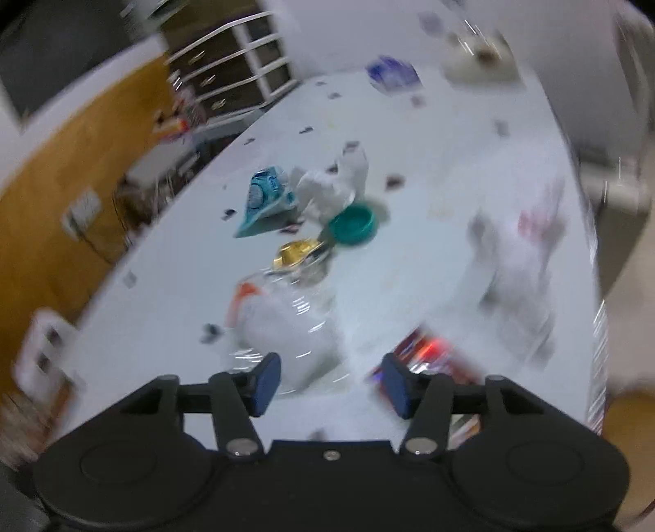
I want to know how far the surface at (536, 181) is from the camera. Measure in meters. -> approximately 0.307 m
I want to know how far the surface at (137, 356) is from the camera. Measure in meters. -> approximately 0.329 m
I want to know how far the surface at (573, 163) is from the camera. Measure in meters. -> approximately 0.306 m
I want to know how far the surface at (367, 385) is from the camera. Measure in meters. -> approximately 0.234 m
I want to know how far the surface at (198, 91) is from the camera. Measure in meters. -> approximately 0.774 m
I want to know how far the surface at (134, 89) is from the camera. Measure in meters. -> approximately 0.814 m
